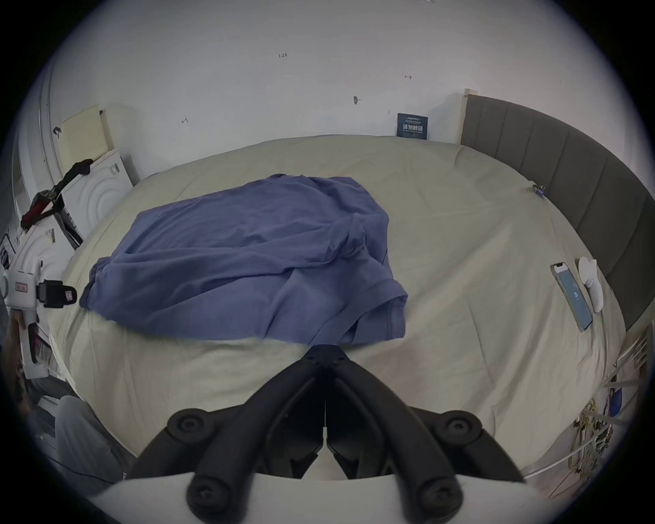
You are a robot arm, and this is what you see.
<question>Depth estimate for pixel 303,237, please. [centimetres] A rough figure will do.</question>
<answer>23 centimetres.</answer>
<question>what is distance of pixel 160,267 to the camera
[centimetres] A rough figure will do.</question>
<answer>20 centimetres.</answer>
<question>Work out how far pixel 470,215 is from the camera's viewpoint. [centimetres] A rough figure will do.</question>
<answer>28 centimetres.</answer>
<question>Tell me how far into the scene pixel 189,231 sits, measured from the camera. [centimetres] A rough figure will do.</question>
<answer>30 centimetres.</answer>
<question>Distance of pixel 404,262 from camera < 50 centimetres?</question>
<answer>Yes.</answer>
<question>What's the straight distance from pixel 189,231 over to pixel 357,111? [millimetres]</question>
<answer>937 millimetres.</answer>
